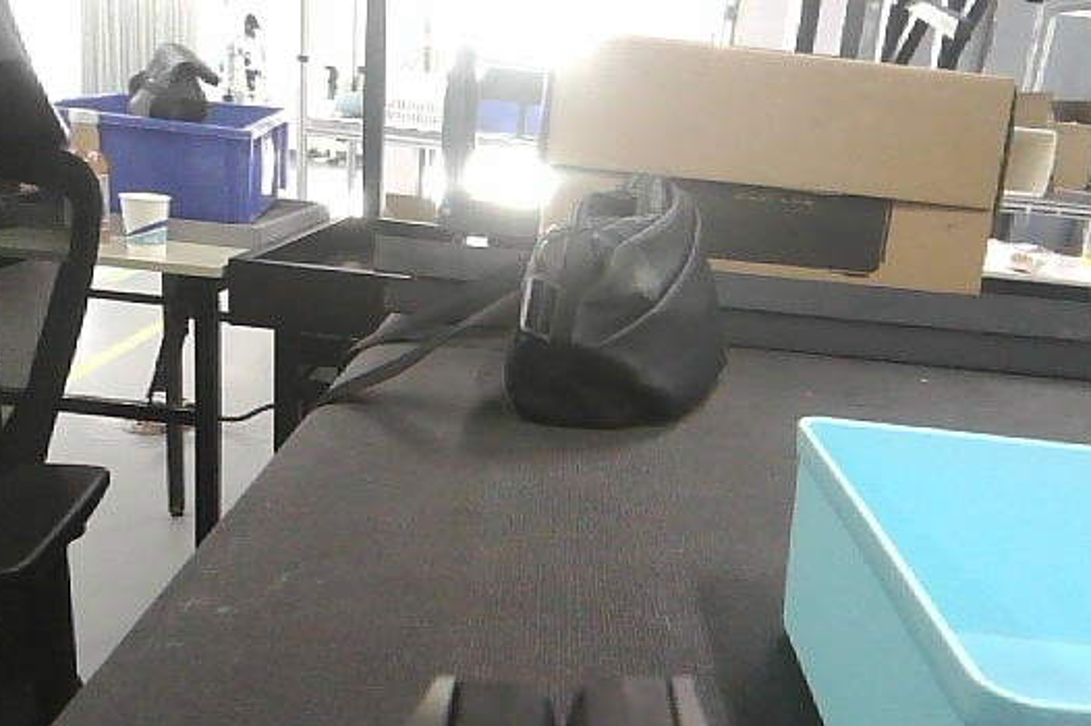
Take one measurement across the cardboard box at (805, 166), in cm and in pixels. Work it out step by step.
Actual size ≈ 48.2 cm
Edge pixels: (544, 136), (997, 188)
Size in pixels = √((997 − 544)² + (188 − 136)²) = 456 px
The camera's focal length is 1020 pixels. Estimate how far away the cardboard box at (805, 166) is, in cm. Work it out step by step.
Depth = focal length × actual size ÷ size in pixels = 1020 × 48.2 ÷ 456 = 107.8 cm
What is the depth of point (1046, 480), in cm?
47.7
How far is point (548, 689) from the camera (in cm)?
42.7
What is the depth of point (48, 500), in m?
0.86
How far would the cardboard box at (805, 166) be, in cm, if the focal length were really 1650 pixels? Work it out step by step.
Depth = focal length × actual size ÷ size in pixels = 1650 × 48.2 ÷ 456 = 174.4 cm
